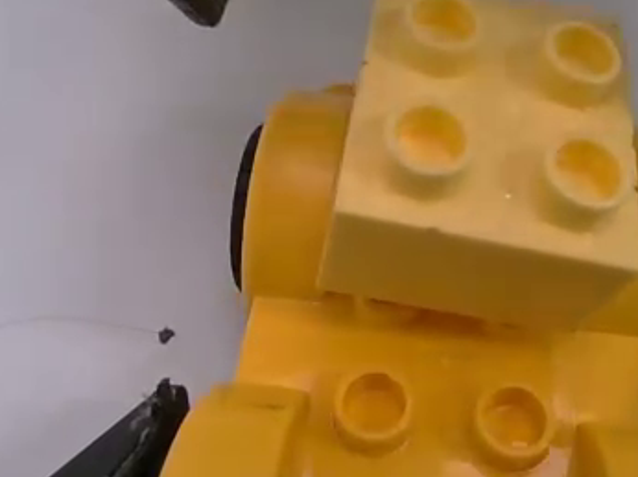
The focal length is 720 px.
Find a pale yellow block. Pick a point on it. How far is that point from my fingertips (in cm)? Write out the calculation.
Where the fingertips would meet: pixel (406, 428), depth ≈ 9.5 cm
Pale yellow block: pixel (480, 161), depth ≈ 7.8 cm
Forward = object depth − fingertip depth = 7.8 − 9.5 = -1.7 cm
Right of the fingertips ≈ 0.8 cm
Down from the fingertips ≈ -3.5 cm
Straight-line distance = √(forward² + right² + down²) = √((-1.7)² + 0.8² + (-3.5)²) = 4.0 cm
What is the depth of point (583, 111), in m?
0.09
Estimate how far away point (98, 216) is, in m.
0.12
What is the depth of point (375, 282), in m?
0.08
